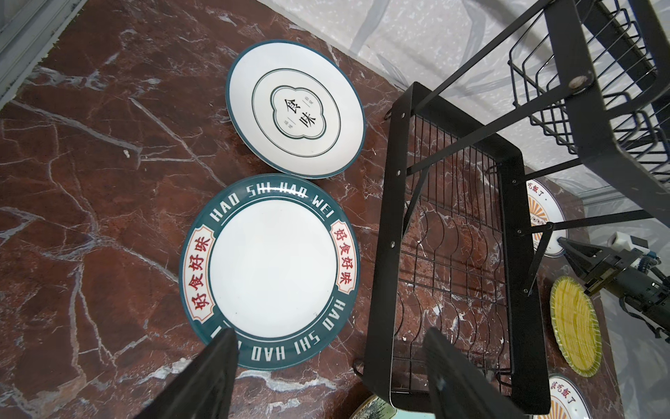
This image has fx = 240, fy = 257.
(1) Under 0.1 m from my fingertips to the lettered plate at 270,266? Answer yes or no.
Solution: no
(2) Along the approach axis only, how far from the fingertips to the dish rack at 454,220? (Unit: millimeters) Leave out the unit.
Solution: 318
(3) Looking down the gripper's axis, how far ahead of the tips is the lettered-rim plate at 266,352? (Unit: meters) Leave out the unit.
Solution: 0.091
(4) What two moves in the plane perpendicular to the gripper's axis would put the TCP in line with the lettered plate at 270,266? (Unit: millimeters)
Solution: 73 left and 93 down
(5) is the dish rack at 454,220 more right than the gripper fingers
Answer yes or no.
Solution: yes
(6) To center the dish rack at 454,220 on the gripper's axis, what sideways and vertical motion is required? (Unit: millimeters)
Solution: 226 right and 128 down
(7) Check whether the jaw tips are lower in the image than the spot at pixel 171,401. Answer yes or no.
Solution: no
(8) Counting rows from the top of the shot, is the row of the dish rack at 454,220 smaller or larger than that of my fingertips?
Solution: smaller
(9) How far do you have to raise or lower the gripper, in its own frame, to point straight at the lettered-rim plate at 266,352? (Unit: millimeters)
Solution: 145 down
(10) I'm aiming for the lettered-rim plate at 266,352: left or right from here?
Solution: left
